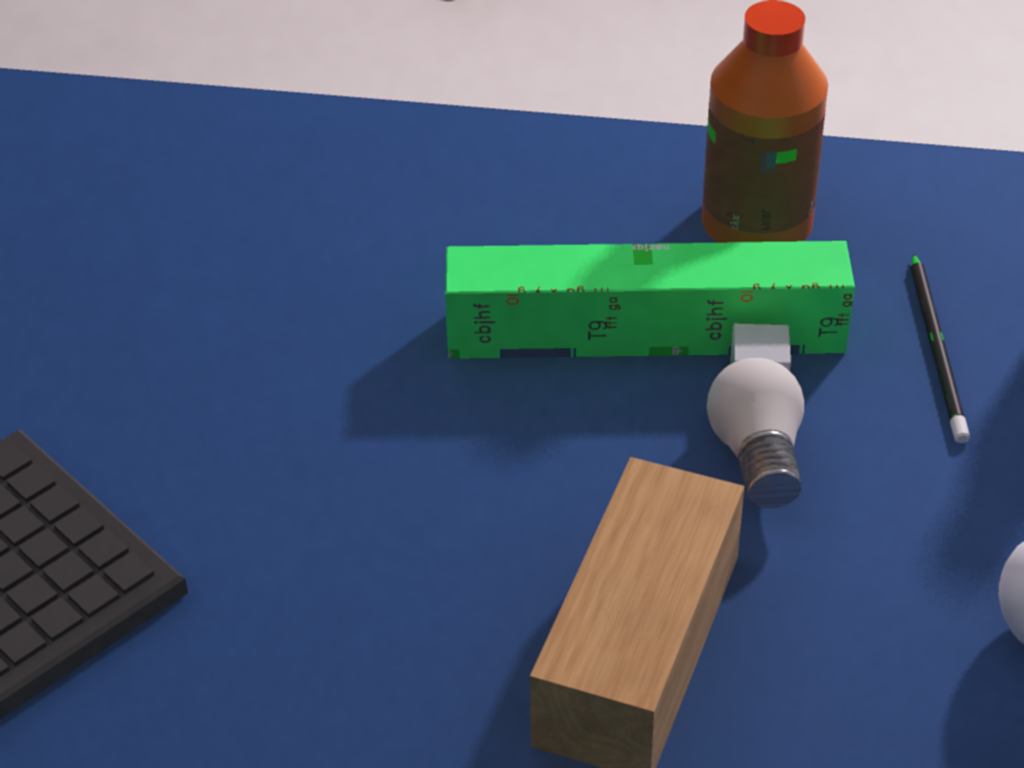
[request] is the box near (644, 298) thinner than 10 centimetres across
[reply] Yes.
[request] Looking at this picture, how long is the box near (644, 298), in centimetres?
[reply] 20
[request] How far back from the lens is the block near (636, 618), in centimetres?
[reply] 85
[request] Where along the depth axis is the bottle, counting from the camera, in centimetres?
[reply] 103
